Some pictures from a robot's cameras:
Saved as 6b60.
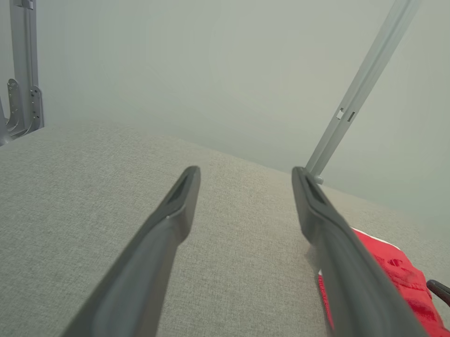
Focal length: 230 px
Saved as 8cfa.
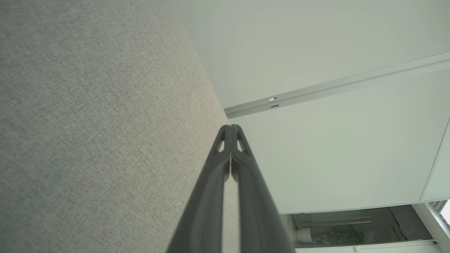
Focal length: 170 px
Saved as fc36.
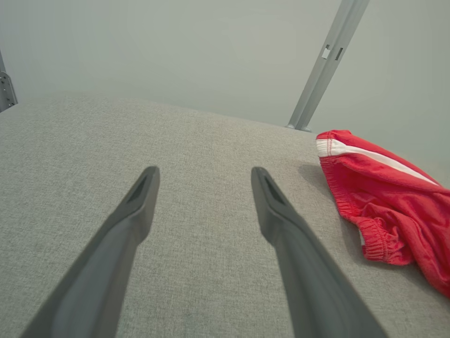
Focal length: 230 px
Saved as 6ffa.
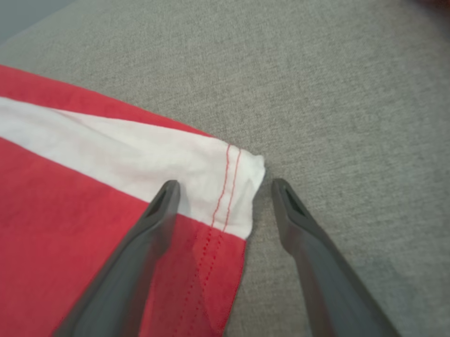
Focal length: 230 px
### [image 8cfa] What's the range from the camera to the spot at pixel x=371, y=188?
103.5 cm

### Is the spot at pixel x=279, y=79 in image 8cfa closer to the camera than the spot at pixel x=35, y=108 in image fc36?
no

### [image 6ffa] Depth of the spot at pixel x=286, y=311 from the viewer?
8.6 cm

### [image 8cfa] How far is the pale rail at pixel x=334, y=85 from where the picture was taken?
72.1 cm

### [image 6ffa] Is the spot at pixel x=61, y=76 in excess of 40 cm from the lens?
no

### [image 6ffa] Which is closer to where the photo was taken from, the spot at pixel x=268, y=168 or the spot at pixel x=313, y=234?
the spot at pixel x=313, y=234

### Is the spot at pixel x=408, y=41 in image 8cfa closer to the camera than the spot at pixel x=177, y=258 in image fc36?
no

